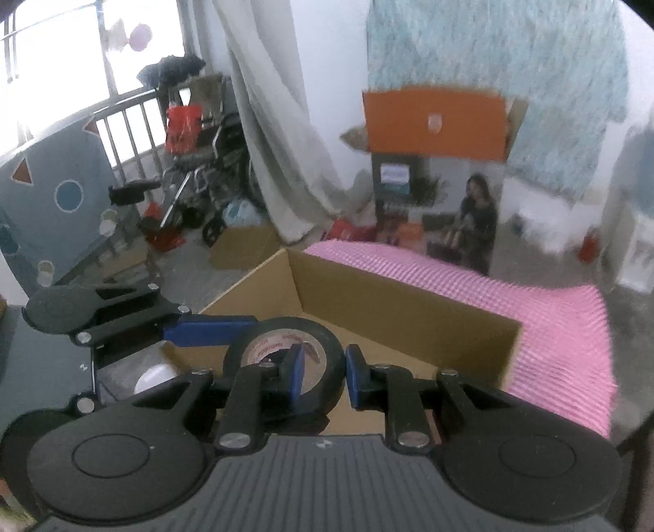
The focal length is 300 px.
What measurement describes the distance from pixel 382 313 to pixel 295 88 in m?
1.10

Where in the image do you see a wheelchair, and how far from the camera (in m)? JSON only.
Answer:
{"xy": [204, 184], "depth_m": 1.480}

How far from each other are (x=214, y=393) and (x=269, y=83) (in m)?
1.20

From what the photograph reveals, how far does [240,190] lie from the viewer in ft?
5.33

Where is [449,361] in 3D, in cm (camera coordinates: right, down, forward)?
(14.4, 9.5, 32.4)

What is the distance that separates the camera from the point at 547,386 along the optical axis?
11.09 inches

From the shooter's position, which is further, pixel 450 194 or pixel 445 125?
pixel 450 194

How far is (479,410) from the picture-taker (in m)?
0.06

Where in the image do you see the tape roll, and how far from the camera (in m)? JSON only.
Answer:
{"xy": [286, 325], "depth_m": 0.163}

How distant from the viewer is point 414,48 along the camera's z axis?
1141 millimetres

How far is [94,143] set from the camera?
56.05 inches

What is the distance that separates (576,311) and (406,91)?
720 millimetres

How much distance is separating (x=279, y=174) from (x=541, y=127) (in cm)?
126.7

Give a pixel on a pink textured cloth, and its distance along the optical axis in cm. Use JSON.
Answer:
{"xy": [552, 327], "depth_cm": 34.3}

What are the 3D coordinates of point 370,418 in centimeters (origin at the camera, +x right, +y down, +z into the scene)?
(5.0, 15.2, 30.9)

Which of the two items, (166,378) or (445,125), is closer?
(166,378)

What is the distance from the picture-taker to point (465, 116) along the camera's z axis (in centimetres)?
70.2

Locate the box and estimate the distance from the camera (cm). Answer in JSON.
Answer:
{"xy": [388, 311], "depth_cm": 34.7}

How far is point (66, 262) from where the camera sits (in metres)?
1.50

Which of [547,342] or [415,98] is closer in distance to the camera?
[547,342]

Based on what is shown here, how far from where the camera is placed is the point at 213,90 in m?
1.92
